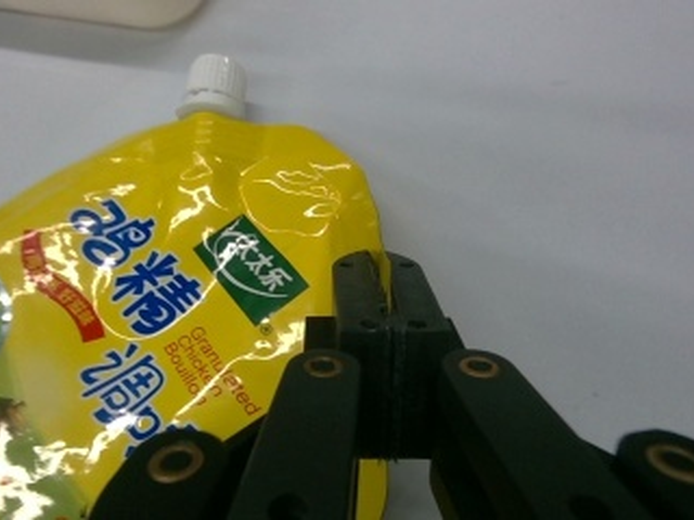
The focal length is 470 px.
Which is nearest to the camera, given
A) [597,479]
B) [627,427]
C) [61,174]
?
[597,479]

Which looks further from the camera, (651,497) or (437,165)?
(437,165)

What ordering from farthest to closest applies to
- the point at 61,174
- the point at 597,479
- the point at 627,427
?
the point at 61,174
the point at 627,427
the point at 597,479

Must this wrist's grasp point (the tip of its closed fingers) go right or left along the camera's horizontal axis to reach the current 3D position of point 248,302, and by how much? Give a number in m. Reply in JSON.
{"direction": "left", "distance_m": 0.033}

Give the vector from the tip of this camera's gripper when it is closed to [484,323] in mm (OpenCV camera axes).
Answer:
(33, 11, 19)

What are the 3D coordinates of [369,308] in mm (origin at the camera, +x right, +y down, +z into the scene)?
(4, 9, 85)

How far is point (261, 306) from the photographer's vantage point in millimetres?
131

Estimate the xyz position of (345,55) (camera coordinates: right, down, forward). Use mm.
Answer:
(-1, -76, 175)

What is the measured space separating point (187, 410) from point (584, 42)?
0.178 meters

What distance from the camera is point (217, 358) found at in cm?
12.6

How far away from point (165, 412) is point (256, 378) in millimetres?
25

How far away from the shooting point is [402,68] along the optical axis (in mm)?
171

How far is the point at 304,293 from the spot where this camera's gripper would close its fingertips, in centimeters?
2.6

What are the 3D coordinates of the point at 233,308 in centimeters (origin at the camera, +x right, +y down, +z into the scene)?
(-3.2, 1.4, 13.1)

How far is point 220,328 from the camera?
0.129 metres

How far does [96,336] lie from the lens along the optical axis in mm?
126

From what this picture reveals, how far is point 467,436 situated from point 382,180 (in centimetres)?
10.3

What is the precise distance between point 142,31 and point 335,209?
12.4 centimetres

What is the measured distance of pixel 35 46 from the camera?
0.192 meters

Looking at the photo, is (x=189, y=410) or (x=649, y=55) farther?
(x=649, y=55)

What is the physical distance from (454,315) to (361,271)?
0.141 ft

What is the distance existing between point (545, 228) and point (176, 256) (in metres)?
0.109

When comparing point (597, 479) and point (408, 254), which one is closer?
point (597, 479)

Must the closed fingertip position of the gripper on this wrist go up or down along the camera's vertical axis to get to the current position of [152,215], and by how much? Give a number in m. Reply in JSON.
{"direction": "up", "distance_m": 0.020}

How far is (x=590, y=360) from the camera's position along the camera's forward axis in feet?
0.413

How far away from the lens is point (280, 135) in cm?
14.9

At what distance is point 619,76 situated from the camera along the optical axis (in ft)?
0.531
